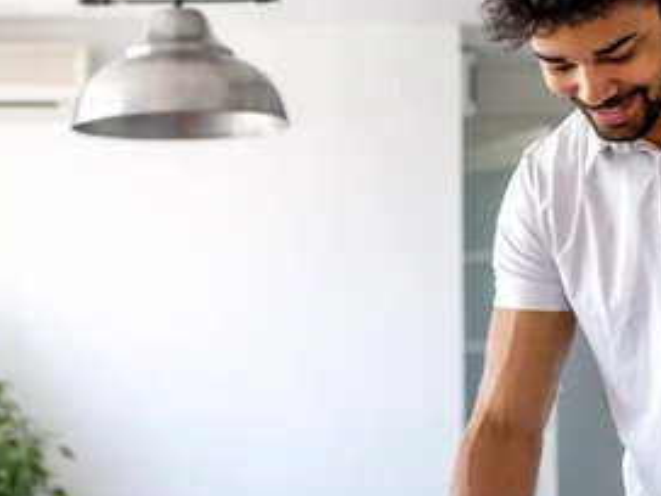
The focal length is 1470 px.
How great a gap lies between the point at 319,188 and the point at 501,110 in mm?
1238

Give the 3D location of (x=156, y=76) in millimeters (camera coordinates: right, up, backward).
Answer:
(-320, 316, -2735)

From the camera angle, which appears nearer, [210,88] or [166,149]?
[210,88]

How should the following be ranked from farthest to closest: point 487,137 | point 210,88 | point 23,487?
point 487,137, point 23,487, point 210,88

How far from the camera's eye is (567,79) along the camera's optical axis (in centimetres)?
162

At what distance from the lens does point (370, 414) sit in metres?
5.15

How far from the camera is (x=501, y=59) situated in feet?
19.3

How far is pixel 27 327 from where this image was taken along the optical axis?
5.13 m

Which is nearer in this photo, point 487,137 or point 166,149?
point 166,149

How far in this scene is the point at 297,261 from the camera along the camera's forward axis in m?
5.15

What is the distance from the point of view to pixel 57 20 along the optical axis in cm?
519

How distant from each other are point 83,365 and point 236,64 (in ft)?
8.21

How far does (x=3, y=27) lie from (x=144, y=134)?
238cm

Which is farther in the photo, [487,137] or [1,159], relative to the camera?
[487,137]

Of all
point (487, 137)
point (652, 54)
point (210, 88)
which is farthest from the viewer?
point (487, 137)

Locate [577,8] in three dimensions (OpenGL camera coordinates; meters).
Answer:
(0.25, 0.24, -1.49)

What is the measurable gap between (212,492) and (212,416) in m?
0.27

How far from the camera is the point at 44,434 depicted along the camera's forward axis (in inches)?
199

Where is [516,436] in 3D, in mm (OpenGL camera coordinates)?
(232, -235, -1826)

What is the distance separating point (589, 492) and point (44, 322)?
8.15ft

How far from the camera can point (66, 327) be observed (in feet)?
16.8

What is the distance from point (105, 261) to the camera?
514 centimetres

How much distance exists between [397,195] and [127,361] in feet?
3.63
